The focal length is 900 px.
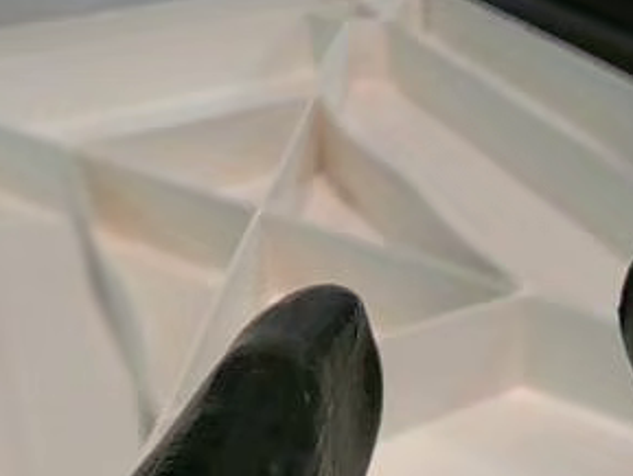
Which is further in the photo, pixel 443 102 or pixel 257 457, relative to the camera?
pixel 443 102

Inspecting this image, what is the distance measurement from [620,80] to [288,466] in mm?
322

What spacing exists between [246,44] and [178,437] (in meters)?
0.406

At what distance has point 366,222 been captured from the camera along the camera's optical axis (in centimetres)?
32.1

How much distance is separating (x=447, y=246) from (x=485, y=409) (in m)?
0.066

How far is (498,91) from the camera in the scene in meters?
0.374

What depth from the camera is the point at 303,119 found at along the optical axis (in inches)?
13.69

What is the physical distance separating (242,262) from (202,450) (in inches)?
8.45

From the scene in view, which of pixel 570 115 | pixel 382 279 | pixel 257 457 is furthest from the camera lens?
pixel 570 115

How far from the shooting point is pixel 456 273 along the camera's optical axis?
0.257 m

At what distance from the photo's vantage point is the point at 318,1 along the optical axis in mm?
485

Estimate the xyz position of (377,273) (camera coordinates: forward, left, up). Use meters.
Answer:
(0.270, -0.019, -0.011)

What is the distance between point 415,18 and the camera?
1.593ft

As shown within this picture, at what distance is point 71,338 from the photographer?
0.887ft

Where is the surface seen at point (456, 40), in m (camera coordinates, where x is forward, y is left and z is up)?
(0.458, -0.074, 0.104)

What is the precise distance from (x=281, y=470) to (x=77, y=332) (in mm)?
218

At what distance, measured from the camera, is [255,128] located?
1.156ft

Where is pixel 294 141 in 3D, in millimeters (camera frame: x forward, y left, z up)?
(341, 7, 37)

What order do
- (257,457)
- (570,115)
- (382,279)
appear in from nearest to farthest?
(257,457), (382,279), (570,115)

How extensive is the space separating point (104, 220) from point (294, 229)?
0.080m

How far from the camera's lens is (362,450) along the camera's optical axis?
98mm

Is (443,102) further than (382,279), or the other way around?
(443,102)

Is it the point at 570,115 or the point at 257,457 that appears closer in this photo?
the point at 257,457
